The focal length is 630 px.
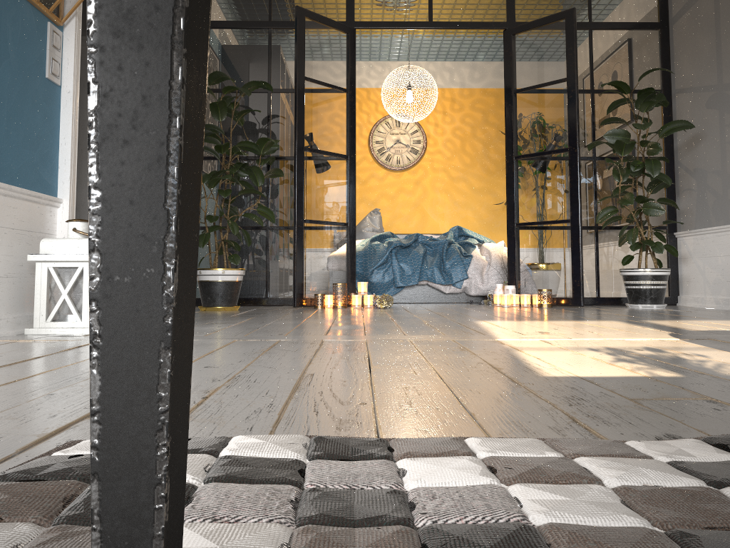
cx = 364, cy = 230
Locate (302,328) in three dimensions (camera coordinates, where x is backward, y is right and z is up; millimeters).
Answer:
(-2836, -280, -439)

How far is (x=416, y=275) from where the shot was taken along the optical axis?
18.1ft

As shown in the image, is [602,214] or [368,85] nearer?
[602,214]

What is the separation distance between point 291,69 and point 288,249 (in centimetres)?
151

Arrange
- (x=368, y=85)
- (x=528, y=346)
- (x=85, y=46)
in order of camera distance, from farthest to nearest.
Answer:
1. (x=368, y=85)
2. (x=85, y=46)
3. (x=528, y=346)

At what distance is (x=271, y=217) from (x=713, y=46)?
3514 millimetres

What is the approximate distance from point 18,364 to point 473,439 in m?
1.37

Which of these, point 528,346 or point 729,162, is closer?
point 528,346

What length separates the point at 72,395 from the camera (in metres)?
1.20

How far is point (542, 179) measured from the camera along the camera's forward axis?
5020mm

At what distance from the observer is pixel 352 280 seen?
5120 mm

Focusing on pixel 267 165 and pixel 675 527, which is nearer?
pixel 675 527

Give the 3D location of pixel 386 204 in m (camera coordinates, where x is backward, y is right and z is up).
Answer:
(-7.88, 0.27, 0.33)

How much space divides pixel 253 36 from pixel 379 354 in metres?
4.10

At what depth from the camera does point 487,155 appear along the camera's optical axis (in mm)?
7944

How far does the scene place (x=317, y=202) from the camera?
4.90 m

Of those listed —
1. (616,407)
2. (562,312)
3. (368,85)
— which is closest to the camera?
(616,407)

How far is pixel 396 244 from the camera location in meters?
5.60

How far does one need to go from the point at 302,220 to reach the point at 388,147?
11.0 ft

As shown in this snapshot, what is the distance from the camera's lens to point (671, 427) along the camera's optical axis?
3.13 feet

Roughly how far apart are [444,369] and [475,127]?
6721 mm

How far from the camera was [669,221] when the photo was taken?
480 cm

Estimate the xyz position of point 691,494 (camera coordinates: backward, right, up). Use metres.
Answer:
(-0.59, 0.31, -0.25)
